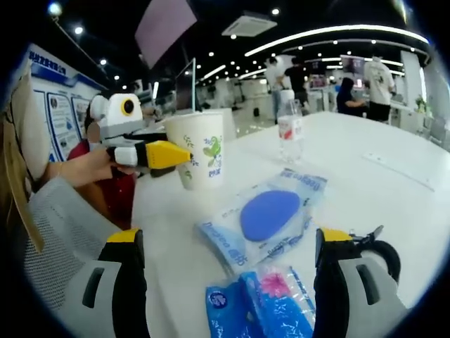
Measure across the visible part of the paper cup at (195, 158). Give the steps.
True size: about 8.0 cm
Edges: (193, 113), (197, 189)
Size in pixels = sqrt((197 - 193)^2 + (189 - 113)^2) = 76 px
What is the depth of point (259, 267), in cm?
14.2
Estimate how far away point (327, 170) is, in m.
0.283
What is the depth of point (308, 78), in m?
2.587
